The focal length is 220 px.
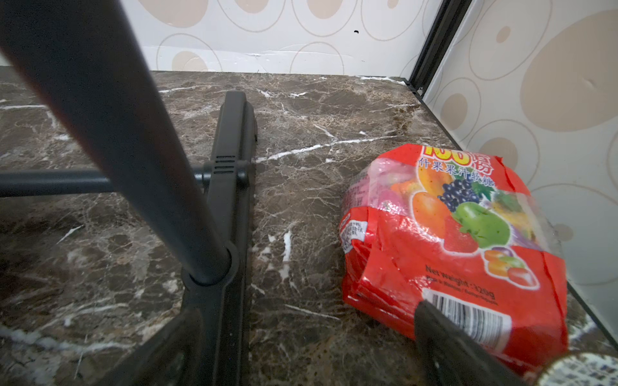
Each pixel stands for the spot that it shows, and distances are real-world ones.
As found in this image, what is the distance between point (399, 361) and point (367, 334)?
24 millimetres

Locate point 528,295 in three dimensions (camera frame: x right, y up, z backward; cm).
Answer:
(12.9, -5.7, -12.6)

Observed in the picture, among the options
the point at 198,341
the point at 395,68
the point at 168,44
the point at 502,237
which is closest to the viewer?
the point at 198,341

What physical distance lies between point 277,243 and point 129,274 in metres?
0.110

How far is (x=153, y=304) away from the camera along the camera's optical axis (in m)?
0.149

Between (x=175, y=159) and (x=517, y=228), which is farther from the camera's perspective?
(x=517, y=228)

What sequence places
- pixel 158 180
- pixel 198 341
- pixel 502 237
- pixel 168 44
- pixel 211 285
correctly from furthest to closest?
pixel 168 44
pixel 502 237
pixel 211 285
pixel 198 341
pixel 158 180

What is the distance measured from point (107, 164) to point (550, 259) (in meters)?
0.230

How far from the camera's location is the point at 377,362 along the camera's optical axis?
140 mm

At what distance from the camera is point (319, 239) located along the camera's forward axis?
0.189 m

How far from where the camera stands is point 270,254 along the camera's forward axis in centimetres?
17.7

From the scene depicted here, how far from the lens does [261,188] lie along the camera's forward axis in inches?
8.51

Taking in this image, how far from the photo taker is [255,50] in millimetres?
373

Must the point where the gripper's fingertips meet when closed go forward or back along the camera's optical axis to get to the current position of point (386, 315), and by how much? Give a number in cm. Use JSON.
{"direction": "forward", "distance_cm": 3.6}

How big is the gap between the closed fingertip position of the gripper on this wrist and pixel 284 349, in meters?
0.066

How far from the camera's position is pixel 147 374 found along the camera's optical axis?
0.063 meters

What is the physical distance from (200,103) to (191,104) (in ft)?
0.038

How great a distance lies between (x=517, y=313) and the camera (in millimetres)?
121

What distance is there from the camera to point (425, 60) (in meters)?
0.400

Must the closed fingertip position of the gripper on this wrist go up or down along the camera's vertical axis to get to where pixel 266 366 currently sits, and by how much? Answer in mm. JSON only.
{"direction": "down", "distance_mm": 51}

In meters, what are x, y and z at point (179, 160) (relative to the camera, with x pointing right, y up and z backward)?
(-0.039, 0.009, -0.066)

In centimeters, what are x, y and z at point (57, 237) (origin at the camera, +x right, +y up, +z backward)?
(-19.7, -3.3, -16.9)

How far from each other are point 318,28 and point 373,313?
15.75 inches

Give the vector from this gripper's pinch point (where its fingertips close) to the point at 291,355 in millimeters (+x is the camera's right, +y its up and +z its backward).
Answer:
(-11, -48, -44)

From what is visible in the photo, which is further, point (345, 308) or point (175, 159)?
point (345, 308)

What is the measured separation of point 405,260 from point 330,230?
74 mm

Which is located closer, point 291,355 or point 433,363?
point 433,363
